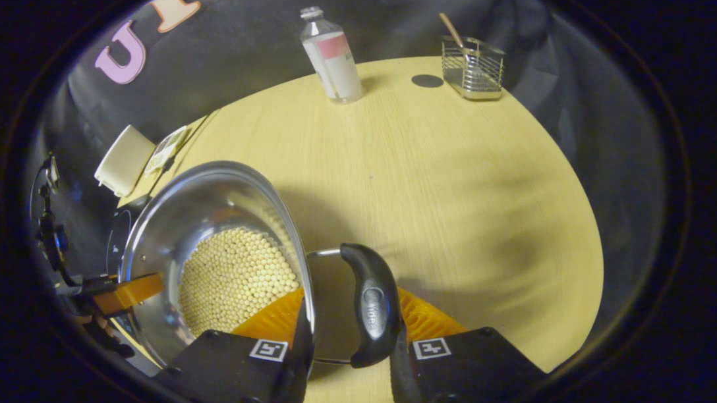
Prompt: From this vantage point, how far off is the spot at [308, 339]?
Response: Approximately 7.6 cm

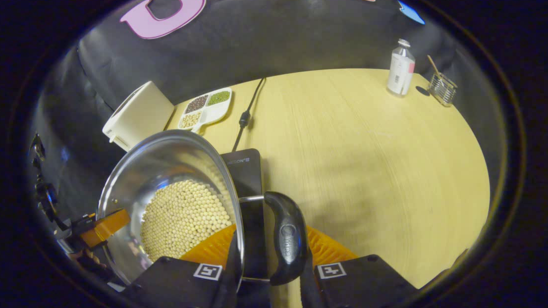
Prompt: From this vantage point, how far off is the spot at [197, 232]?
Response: Approximately 15.9 cm

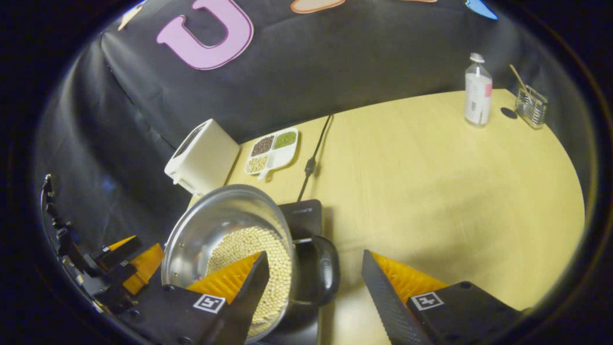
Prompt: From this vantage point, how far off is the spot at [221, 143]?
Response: Approximately 54.6 cm

